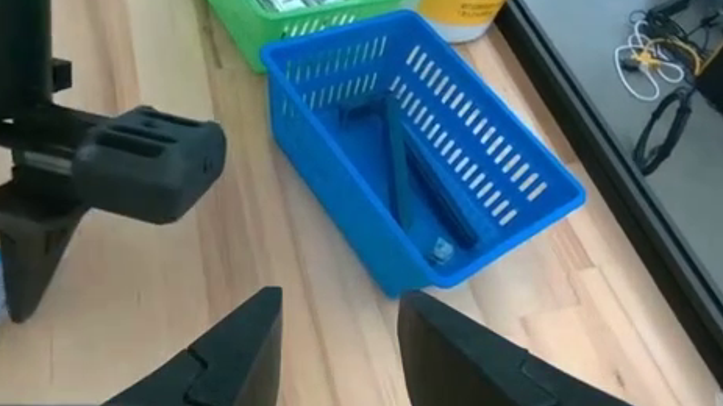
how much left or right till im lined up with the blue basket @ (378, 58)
Right: 1.4 inches.
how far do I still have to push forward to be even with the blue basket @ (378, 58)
About 9.2 inches.
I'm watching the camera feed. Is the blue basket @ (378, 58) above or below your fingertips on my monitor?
Above.
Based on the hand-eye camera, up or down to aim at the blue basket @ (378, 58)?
Up.
